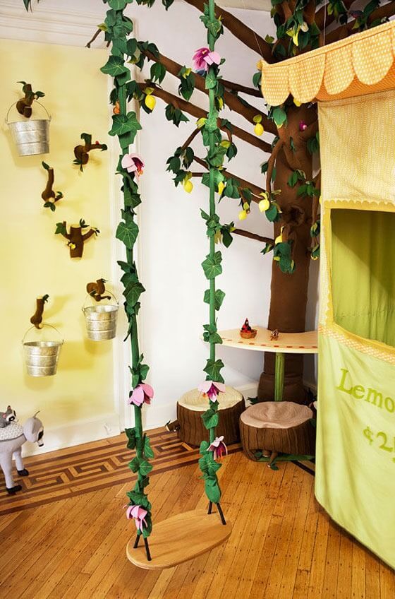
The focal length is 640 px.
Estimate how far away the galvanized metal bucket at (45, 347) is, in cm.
351.6
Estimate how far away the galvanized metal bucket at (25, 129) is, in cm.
338.7
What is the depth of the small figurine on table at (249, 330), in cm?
388.1
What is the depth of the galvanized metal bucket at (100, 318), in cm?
369.1
